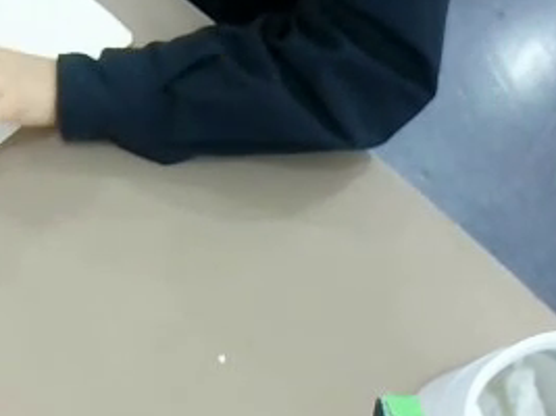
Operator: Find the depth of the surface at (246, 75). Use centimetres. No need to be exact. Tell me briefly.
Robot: It's 59 centimeters away.
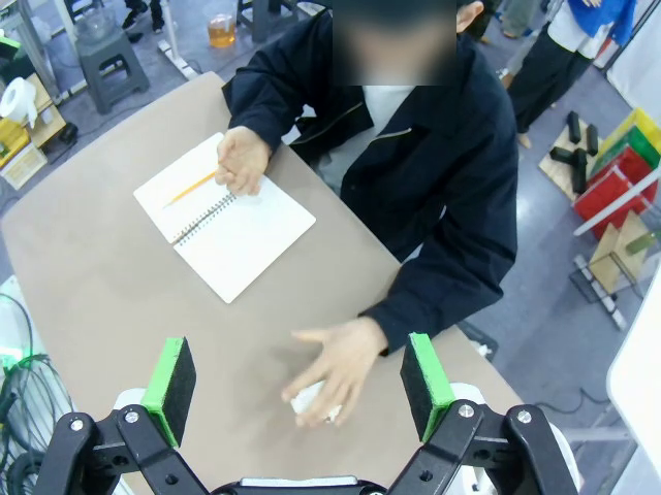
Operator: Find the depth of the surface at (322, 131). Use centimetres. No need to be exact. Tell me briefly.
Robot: It's 75 centimeters away.
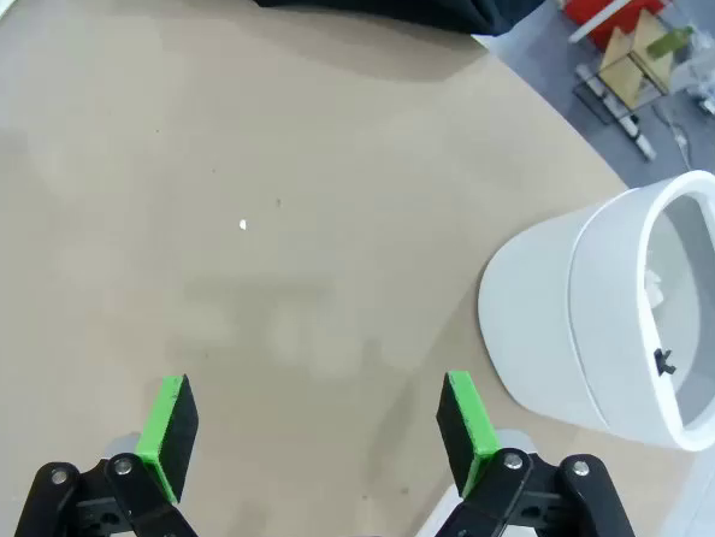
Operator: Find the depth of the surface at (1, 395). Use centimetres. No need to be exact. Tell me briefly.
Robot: It's 20 centimeters away.
